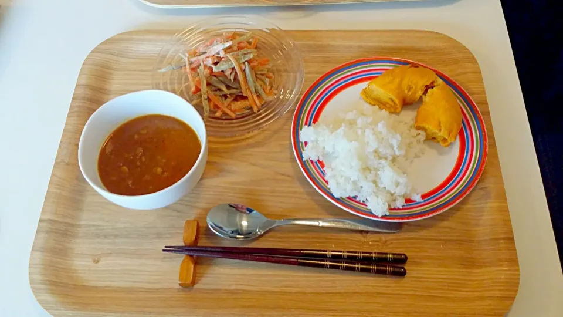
| spatial distance the pair of chopsticks at 305,258 to the dark brown chopstick at 299,261 | 0.7 cm. |
| estimated width of the glass bowl at 266,46 | 16.2 cm. |
| width (the white ceramic bowl at 129,112) | 11.8 cm. |
